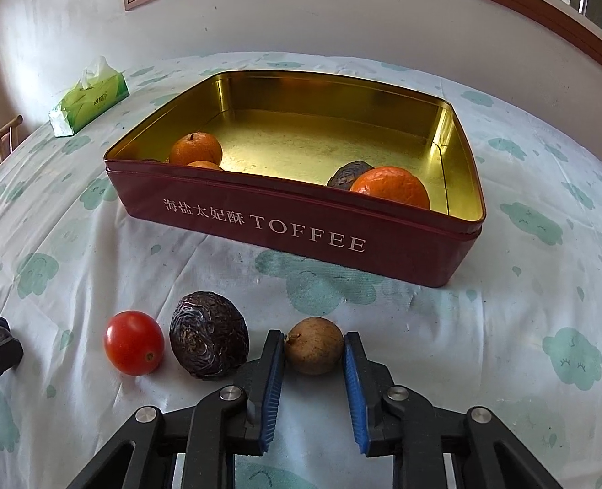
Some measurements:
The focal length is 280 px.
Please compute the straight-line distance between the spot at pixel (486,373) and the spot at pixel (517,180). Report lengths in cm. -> 21.5
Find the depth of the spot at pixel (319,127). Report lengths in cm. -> 25.8
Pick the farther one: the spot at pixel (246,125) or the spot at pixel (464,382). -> spot at pixel (246,125)
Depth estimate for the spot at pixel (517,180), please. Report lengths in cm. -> 22.2
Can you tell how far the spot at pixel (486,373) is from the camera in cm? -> 11.0
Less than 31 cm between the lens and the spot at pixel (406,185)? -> yes
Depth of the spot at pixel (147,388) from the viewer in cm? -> 10.9
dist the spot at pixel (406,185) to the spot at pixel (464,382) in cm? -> 10.1
